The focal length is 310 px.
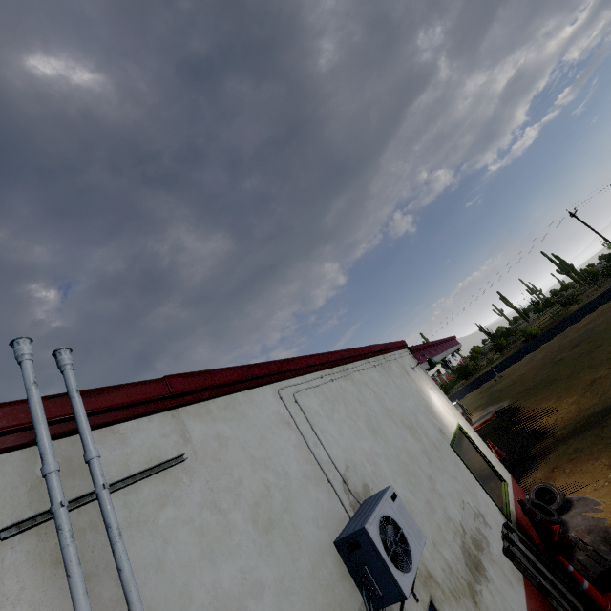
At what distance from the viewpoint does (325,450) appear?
11.4 feet

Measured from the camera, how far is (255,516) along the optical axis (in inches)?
93.3

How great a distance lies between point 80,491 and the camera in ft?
5.75

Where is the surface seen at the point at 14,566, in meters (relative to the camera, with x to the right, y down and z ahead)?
(-1.34, 1.20, 1.41)

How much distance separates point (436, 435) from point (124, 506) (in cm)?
587

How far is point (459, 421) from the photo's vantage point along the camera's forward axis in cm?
794

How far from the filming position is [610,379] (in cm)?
1148

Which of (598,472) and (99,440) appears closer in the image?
(99,440)

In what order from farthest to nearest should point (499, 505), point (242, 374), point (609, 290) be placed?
point (609, 290)
point (499, 505)
point (242, 374)

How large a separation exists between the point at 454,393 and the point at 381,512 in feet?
119

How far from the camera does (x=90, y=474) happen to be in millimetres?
1767

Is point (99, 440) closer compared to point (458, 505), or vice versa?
point (99, 440)

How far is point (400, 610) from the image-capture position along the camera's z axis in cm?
237

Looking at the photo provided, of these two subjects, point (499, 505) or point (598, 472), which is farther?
point (598, 472)

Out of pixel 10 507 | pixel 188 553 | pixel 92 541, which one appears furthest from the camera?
pixel 188 553

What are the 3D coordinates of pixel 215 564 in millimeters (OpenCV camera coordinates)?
(-581, 1669, 1967)

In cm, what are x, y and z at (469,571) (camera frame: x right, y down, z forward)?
(204, 331, 380)

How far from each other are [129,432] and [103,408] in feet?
0.84

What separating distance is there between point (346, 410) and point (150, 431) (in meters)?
2.81

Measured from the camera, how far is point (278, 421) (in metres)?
3.27

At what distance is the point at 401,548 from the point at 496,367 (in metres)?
34.2

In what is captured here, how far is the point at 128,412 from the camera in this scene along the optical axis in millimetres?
2182

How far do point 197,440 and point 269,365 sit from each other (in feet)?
4.47
